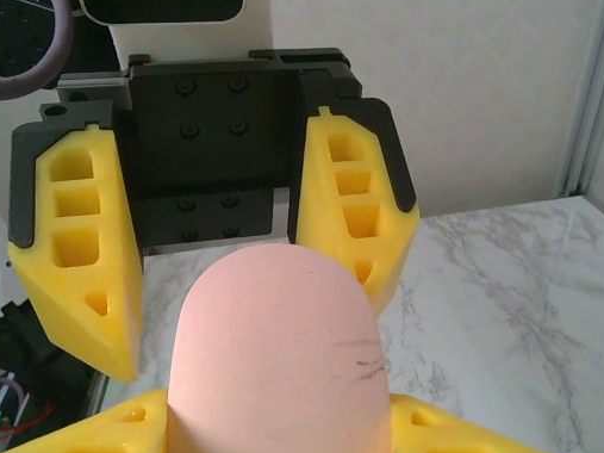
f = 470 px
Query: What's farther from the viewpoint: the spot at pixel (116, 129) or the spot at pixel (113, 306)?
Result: The spot at pixel (116, 129).
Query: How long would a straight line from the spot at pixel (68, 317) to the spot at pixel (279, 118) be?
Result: 3.6 inches.
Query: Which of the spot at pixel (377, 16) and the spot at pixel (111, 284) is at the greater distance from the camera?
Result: The spot at pixel (377, 16).
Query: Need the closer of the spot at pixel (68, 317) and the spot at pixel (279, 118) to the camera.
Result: The spot at pixel (68, 317).
